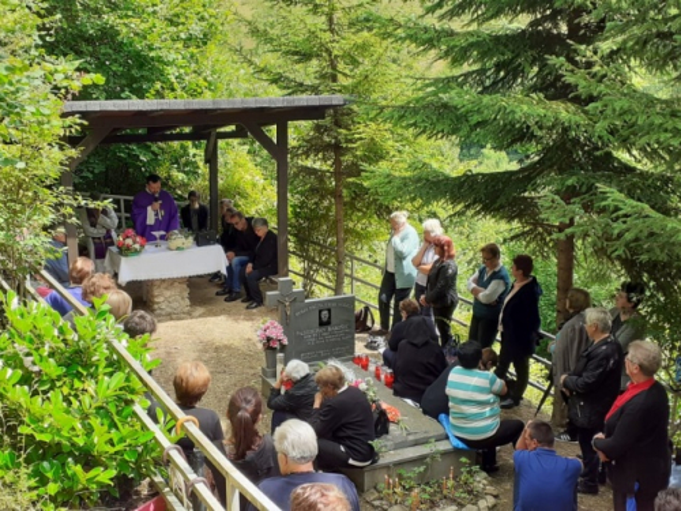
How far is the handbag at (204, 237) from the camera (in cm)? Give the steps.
Edge pixels: (194, 238), (217, 238)
Physical size ≈ 39.3 cm
Size in the image = 217 - 194 = 23 px
Focal length ≈ 790 px
Distance = focal length · physical size / size in the image = 790 · 39.3 / 23 = 1349.9 cm
